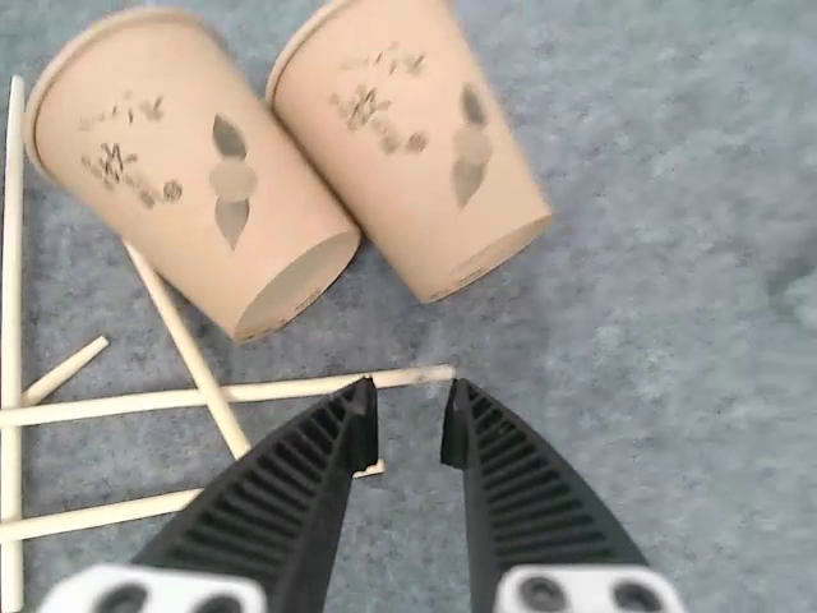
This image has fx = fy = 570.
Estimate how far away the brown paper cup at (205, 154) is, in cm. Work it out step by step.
True size ~ 6.1 cm
Opposite edges: (130, 242), (256, 97)
Apparent size = sqrt((256 - 130)**2 + (242 - 97)**2) = 192 px
Distance from the camera = focal length * true size / apparent size = 570 * 6.1 / 192 = 18.1 cm
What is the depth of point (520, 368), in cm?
21.3
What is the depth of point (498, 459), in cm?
10.3
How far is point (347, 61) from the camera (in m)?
0.177
